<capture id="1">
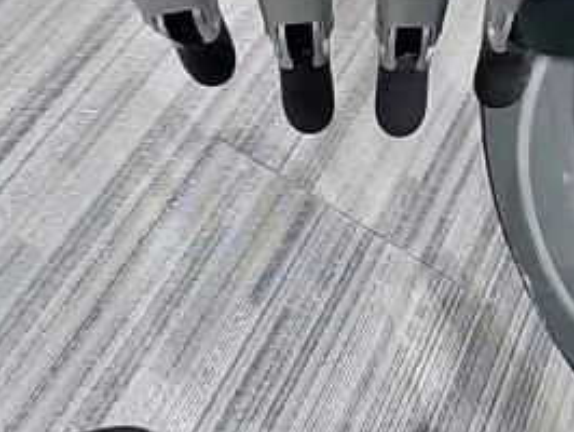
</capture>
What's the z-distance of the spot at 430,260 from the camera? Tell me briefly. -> It's roughly 0.651 metres from the lens.
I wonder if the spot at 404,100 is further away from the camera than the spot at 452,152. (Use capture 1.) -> no
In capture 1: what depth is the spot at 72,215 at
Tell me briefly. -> Close to 0.595 metres.
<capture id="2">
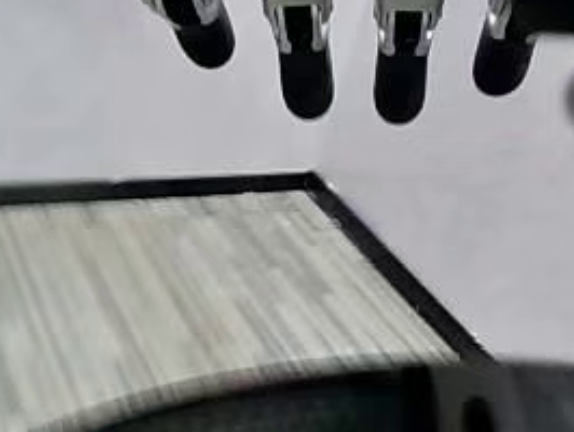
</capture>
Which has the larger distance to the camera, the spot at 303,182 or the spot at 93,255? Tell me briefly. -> It would be the spot at 303,182.
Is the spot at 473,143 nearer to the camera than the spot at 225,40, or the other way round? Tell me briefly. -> The spot at 225,40.
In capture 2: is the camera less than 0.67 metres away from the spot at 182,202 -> no
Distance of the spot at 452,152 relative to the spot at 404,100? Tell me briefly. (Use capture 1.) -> About 0.533 metres, straight-line.
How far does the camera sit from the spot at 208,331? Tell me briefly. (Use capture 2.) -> 1.002 metres.
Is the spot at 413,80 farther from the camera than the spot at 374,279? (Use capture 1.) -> no
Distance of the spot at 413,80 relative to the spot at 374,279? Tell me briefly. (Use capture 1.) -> The distance is about 0.475 metres.
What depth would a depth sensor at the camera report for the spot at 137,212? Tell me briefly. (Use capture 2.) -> About 1.196 metres from the camera.
